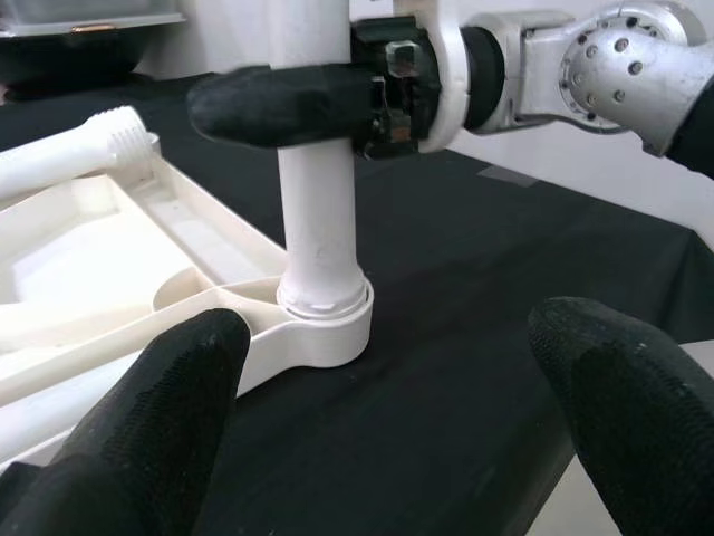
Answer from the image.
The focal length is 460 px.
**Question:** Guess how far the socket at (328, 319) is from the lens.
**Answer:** 23.2 cm

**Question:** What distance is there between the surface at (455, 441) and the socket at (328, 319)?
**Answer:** 8.3 cm

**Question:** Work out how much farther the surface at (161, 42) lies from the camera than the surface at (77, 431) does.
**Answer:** 81.0 cm

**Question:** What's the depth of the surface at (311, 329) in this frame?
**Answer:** 23.2 cm

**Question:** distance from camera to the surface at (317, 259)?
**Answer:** 21.8 cm

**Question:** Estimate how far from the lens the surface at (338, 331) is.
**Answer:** 23.4 cm

